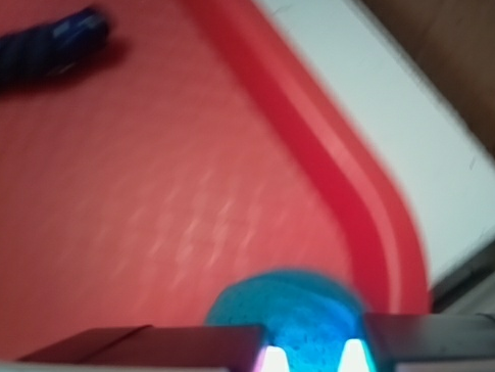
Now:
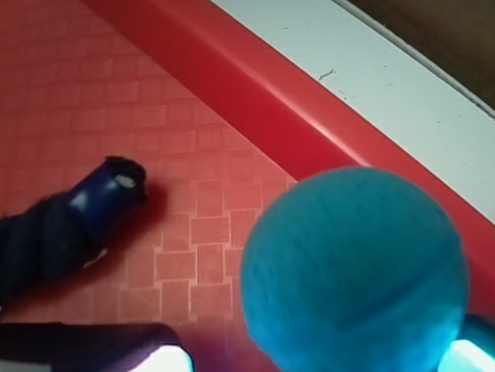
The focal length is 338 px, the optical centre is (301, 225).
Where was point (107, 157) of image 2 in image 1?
[89, 8]
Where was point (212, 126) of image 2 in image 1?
[178, 18]
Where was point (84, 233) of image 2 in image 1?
[55, 50]
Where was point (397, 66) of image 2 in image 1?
[342, 17]
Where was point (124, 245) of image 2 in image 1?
[83, 78]
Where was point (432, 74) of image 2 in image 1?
[370, 29]
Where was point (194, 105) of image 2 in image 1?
[170, 2]
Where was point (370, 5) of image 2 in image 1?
out of view
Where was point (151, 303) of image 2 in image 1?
[86, 120]
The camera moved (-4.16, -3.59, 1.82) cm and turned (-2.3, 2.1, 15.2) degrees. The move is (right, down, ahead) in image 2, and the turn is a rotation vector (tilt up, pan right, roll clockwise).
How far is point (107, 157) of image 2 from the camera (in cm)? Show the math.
In image 1: (89, 8)
Lens distortion: too large to triangulate
Depth by eye ≈ 7.2 cm
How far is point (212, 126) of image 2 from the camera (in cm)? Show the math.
In image 1: (178, 18)
Lens distortion: too large to triangulate
Depth by eye ≈ 9.1 cm
